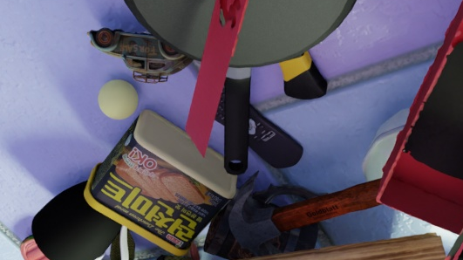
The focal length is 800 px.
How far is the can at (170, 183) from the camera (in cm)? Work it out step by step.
Endpoints: (110, 152), (212, 217)
Physical size ≈ 13.0 cm
Size in the image = sqrt((212 - 110)^2 + (217 - 152)^2) = 121 px
Distance = focal length * physical size / size in the image = 800 * 13.0 / 121 = 86.0 cm
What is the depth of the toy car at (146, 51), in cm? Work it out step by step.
Endpoints: (90, 30), (169, 76)
Physical size ≈ 8.5 cm
Size in the image = sqrt((169 - 90)^2 + (76 - 30)^2) = 91 px
Distance = focal length * physical size / size in the image = 800 * 8.5 / 91 = 74.7 cm
